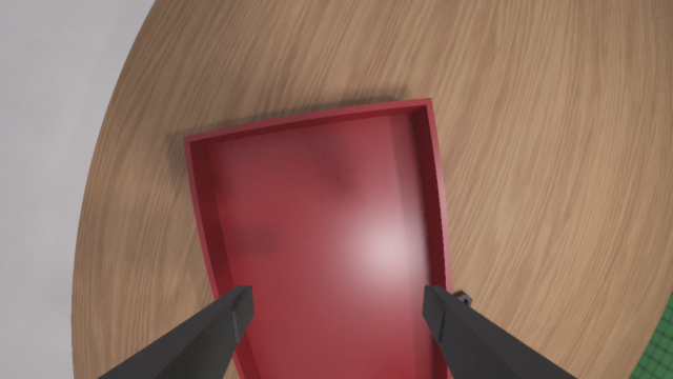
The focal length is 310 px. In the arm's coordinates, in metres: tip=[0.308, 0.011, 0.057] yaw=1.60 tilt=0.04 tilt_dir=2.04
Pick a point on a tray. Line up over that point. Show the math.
Tray: pixel (327, 238)
Spot straight below the gripper: (333, 241)
Offset right in the picture ≈ -0.006 m
Offset up in the picture ≈ 0.002 m
Picture right, in the arm's axes = (cos(yaw), sin(yaw)) = (cos(1.60), sin(1.60)) = (-0.029, 1.000)
Picture up, in the arm's axes = (-sin(yaw), cos(yaw)) = (-1.000, -0.029)
Move = offset right * picture right + offset up * picture up = -0.006 * (-0.029, 1.000) + 0.002 * (-1.000, -0.029) = (-0.002, -0.006) m
New position = tip + move = (0.308, 0.011) + (-0.002, -0.006) = (0.306, 0.005) m
Distance to move = sqrt((-0.002)^2 + (-0.006)^2) = 0.006 m
Lined up to begin with (within 0.02 m)? 0.006 < 0.02, so yes
